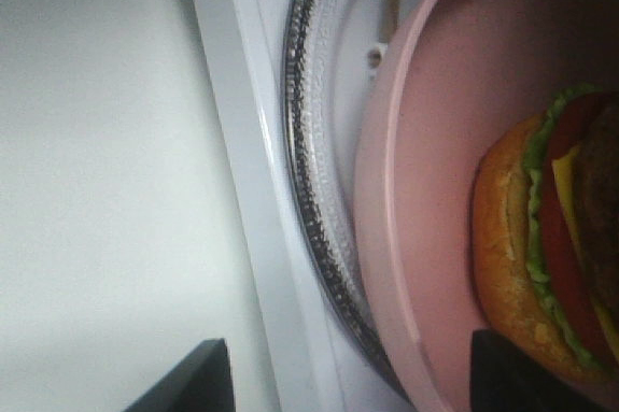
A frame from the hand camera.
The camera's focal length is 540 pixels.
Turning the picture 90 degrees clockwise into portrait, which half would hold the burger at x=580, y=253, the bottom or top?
bottom
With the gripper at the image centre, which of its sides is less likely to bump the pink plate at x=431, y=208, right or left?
left
